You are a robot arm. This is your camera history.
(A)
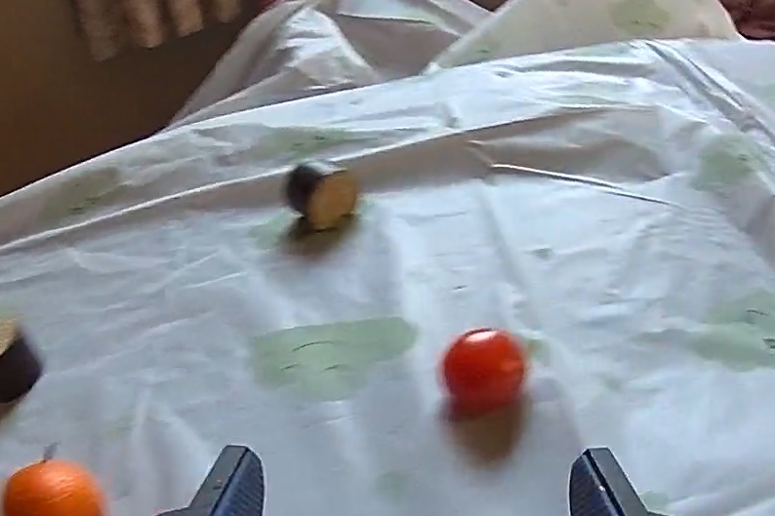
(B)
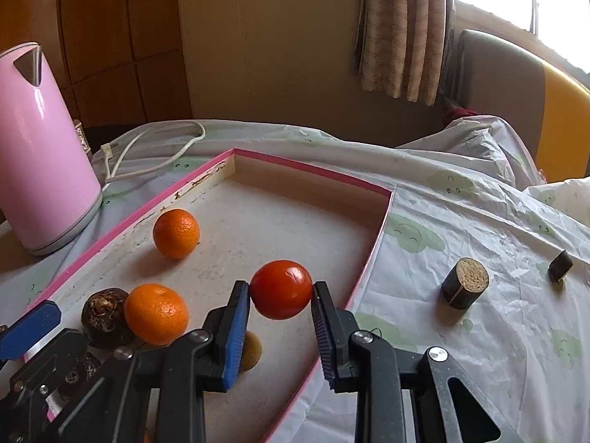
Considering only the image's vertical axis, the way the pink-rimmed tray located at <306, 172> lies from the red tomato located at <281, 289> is up.
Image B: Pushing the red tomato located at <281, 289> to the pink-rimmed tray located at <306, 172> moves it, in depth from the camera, farther
